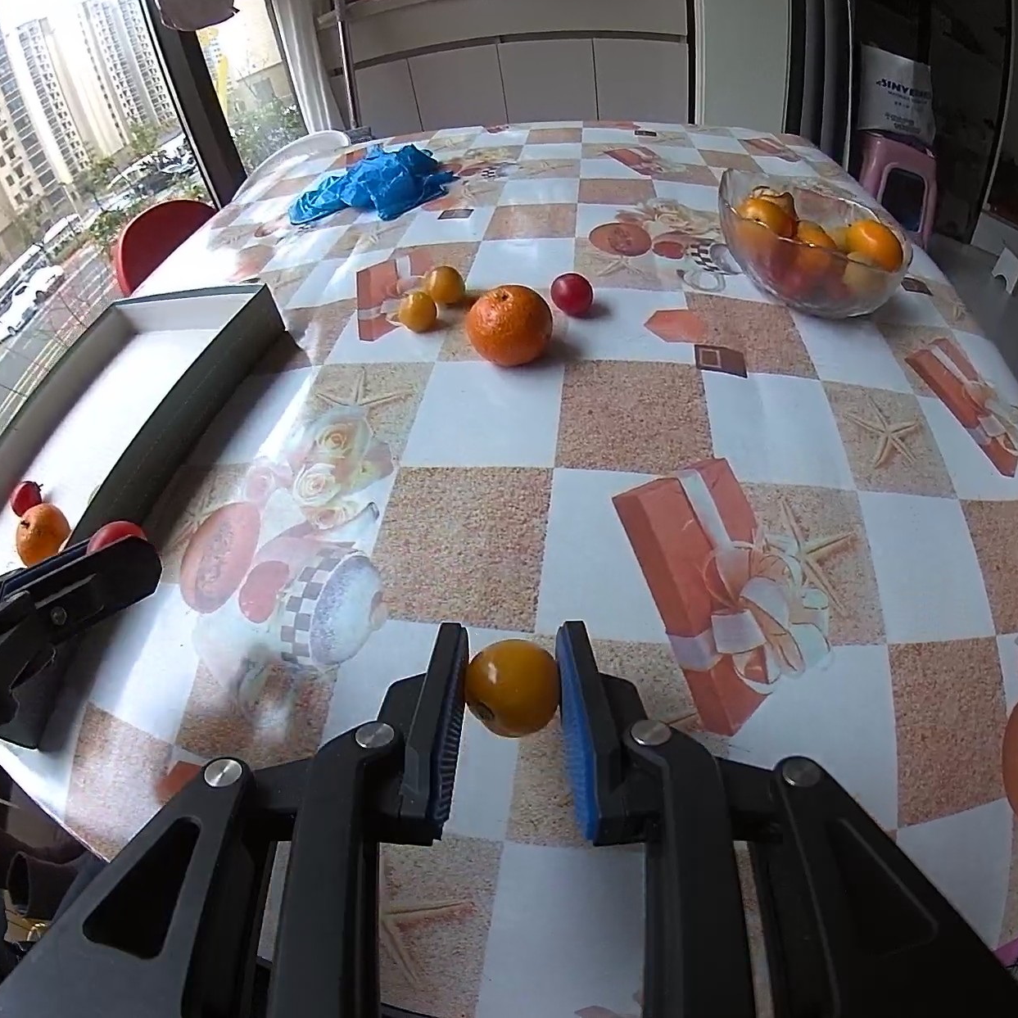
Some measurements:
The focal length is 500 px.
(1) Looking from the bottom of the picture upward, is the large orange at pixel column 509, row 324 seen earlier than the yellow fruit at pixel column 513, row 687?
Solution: no
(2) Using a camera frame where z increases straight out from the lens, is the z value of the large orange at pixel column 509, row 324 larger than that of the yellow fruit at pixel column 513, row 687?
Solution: yes
